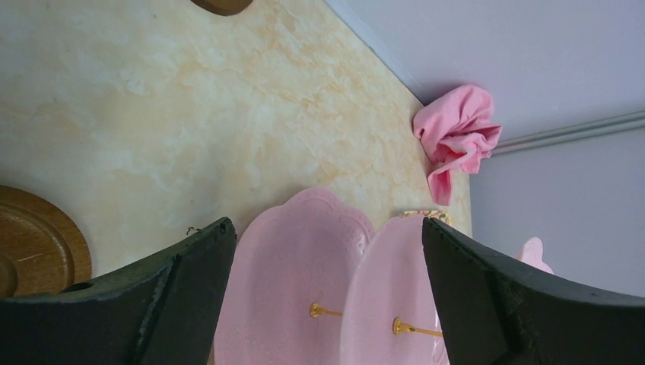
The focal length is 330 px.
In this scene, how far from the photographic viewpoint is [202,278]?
0.361 feet

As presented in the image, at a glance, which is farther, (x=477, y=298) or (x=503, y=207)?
(x=503, y=207)

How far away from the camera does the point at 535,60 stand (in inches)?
23.27

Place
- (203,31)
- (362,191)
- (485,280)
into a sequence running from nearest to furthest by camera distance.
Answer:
(485,280)
(203,31)
(362,191)

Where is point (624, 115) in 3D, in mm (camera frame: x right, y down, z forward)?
(647, -145, 708)

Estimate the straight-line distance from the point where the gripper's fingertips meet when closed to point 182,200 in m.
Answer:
0.170

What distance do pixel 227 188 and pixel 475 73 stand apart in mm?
555

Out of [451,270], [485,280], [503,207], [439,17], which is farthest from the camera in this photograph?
[503,207]

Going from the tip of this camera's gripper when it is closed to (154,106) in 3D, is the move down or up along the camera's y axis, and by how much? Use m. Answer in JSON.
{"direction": "up", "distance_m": 0.081}

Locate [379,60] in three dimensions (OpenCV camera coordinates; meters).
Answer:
(0.092, -0.215, 0.577)

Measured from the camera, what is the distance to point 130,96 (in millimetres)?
251

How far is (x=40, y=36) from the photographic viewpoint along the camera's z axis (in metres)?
0.215

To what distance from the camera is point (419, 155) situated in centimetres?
63.3

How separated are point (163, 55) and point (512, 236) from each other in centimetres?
83.0

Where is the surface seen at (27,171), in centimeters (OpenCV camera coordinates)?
(-18.4, -0.7, 19.9)

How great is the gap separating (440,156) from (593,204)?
1.266 ft

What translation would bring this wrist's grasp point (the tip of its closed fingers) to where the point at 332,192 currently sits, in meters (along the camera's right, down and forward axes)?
(0.006, -0.007, 0.270)

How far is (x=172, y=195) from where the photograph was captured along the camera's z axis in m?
0.264

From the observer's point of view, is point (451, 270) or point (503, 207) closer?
point (451, 270)

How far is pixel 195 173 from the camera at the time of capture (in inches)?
11.10

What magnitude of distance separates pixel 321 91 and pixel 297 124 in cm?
7.3

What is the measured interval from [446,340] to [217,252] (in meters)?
0.090

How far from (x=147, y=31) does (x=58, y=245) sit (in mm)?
179

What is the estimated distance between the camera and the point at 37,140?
0.205 meters

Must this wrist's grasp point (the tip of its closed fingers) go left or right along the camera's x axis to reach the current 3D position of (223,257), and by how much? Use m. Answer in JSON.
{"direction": "left", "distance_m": 0.042}

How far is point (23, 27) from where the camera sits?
20.9 centimetres

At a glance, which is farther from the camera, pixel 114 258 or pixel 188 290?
pixel 114 258
